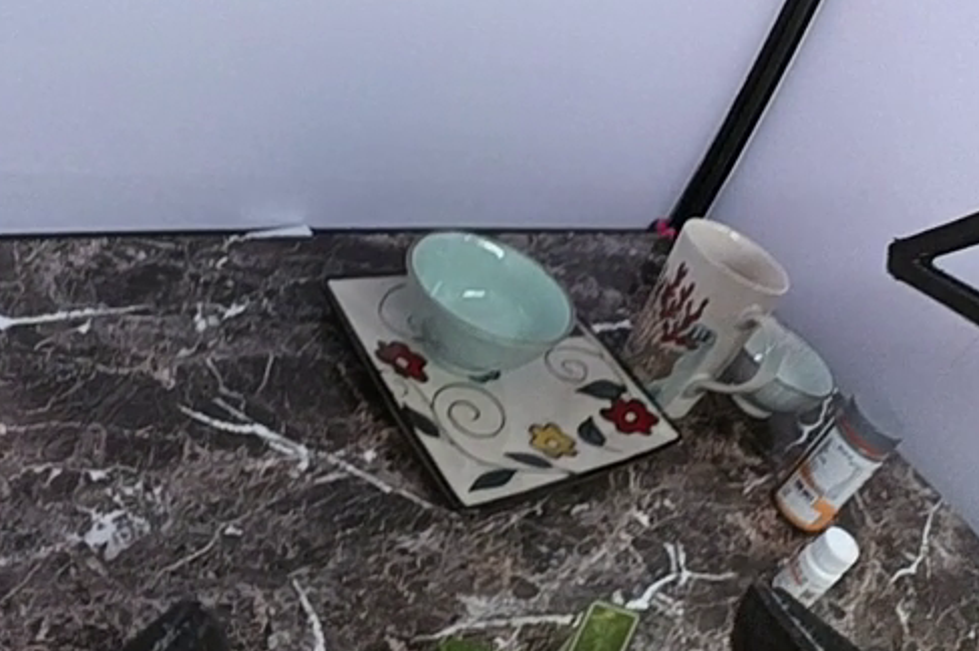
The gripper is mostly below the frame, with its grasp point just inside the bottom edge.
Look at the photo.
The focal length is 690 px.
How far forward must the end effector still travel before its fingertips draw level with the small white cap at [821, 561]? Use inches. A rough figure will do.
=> Approx. 8 inches.
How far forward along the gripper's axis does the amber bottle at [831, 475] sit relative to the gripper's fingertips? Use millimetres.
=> Approx. 281 millimetres.
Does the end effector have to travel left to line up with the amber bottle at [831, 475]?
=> No.
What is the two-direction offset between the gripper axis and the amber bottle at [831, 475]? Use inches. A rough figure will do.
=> 10 inches to the right, then 9 inches down.
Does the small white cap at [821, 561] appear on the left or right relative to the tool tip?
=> Right.
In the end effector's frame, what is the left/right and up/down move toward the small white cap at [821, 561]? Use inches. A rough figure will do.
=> 9 inches to the right, then 9 inches down.
